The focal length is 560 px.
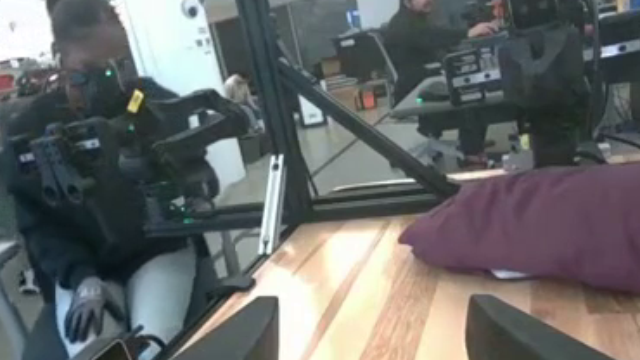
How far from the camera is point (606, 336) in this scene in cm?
41.0

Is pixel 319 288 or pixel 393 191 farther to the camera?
pixel 393 191

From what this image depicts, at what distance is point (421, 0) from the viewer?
11.434ft

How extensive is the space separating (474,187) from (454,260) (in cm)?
8.6

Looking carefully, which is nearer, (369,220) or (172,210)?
(369,220)

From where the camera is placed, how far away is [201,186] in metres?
0.949

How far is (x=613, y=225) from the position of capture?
462 millimetres

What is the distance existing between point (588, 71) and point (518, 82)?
69mm

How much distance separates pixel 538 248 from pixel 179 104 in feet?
2.034

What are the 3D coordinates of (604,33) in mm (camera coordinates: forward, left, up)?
(534, -268, 137)

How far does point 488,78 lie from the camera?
58.0 cm

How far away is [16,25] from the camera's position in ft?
15.213

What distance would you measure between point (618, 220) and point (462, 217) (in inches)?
5.76

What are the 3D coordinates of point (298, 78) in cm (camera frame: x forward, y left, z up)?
(78.7, 3.0, 13.8)

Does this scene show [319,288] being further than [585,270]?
Yes

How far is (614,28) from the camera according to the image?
530mm

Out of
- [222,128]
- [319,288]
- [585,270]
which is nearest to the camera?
[585,270]

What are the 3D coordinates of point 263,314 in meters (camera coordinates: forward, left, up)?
(0.093, 0.009, -0.023)

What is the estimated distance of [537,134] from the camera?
0.691 m

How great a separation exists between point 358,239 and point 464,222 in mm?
188

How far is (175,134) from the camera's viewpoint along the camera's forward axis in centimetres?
91.4

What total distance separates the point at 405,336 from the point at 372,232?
0.892 feet

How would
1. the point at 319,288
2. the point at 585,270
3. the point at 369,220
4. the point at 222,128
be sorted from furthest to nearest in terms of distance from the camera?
the point at 222,128
the point at 369,220
the point at 319,288
the point at 585,270
